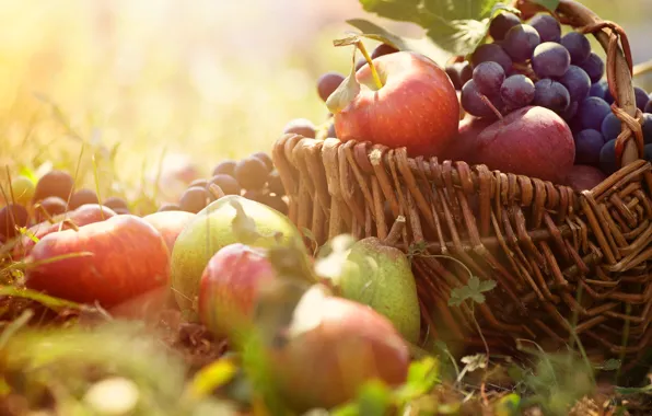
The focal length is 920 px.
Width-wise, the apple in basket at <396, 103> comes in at 0.07 m.
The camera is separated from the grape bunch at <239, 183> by 0.63 m.
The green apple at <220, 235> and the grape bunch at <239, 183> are 0.13 m apart.
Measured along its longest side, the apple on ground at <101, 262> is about 0.08 m.
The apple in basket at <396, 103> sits 0.54 m from the camera.
